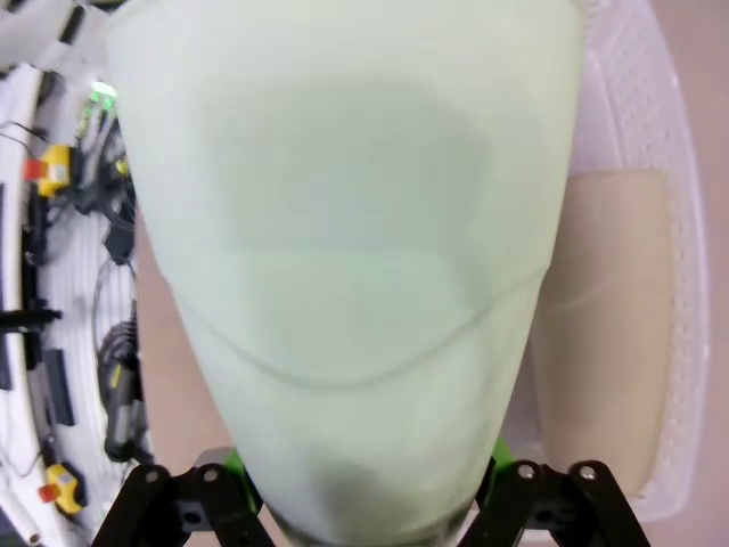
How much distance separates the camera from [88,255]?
578 mm

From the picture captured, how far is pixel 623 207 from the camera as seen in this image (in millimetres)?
137

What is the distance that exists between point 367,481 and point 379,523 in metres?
0.020

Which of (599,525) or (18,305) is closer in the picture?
(599,525)

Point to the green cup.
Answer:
(343, 252)

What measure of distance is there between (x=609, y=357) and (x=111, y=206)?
0.605m

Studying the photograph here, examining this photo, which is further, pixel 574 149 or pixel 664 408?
pixel 574 149

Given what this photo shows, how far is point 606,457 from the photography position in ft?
0.511

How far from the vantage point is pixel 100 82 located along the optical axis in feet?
1.470

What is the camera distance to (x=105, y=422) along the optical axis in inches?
22.68

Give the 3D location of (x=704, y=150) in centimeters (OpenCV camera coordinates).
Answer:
(21.3, -8.5, 19.0)

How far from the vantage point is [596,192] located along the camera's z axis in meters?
0.141

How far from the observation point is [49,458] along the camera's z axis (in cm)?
61.2

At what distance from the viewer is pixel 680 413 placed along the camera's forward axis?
0.486 ft

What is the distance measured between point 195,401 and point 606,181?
0.330m

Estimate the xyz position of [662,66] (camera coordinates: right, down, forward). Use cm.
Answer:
(13.8, -10.3, 13.9)

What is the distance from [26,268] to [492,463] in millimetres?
888

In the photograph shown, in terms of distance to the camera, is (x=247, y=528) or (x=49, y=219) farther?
(x=49, y=219)
